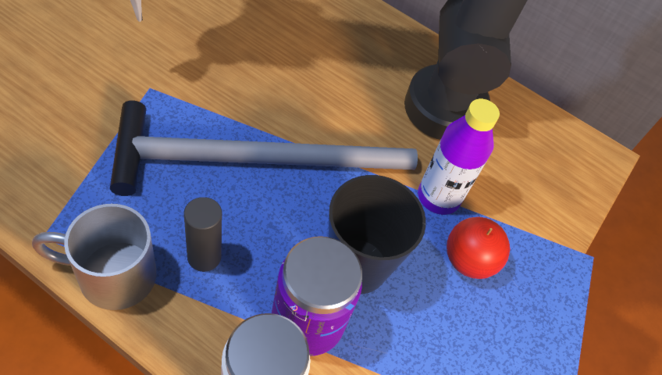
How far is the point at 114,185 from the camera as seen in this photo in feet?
2.26

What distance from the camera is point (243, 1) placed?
2.931ft

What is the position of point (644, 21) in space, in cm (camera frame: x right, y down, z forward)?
(42.7, -22.6, 90.4)

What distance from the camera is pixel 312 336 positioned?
59.0cm

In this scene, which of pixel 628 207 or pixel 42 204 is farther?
pixel 628 207

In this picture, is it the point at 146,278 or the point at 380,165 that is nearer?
the point at 146,278

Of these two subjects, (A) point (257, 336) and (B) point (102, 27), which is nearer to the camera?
(A) point (257, 336)

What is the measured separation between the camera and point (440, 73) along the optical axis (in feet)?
2.38

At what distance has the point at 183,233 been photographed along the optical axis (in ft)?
2.27

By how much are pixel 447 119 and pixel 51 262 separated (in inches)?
18.16

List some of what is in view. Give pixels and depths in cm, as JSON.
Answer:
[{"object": "cylinder", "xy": [203, 233], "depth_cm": 60.6}, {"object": "bottle", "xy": [459, 158], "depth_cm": 66.7}, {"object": "jar", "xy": [318, 290], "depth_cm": 55.2}, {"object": "mug", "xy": [106, 251], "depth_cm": 66.4}]

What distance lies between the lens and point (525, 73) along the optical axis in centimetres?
107.9

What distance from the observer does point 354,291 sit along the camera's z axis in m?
0.56

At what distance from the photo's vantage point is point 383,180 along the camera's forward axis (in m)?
0.64

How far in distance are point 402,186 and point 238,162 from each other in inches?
7.96

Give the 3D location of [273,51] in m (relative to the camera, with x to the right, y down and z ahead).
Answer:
(-0.074, -0.174, 0.852)

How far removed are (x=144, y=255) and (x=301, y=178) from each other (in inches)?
8.67

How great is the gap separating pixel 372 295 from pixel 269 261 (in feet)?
0.37
